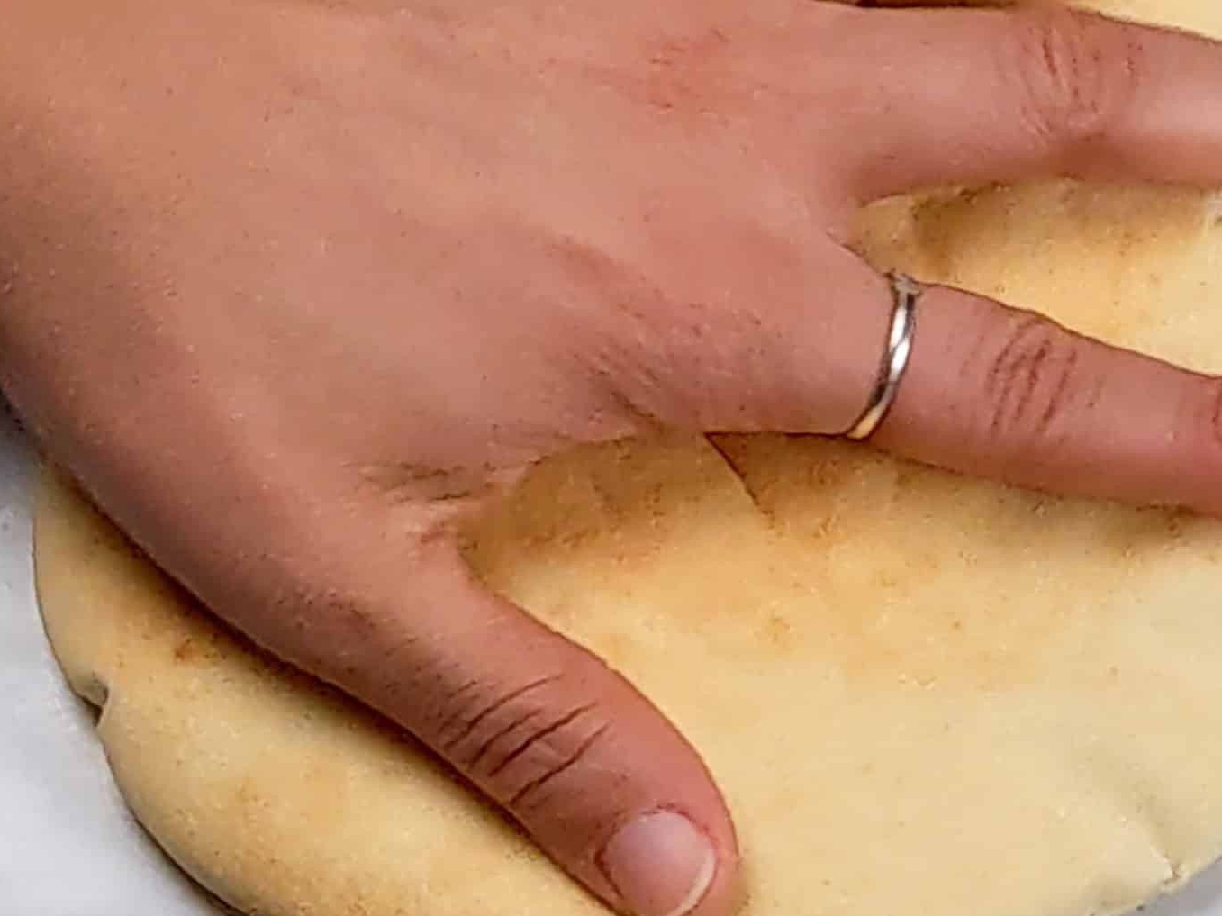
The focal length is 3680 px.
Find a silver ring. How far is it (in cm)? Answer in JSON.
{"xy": [892, 354], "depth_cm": 41.8}
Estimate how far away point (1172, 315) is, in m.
0.445
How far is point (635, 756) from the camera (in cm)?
41.5
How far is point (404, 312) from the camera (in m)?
0.409
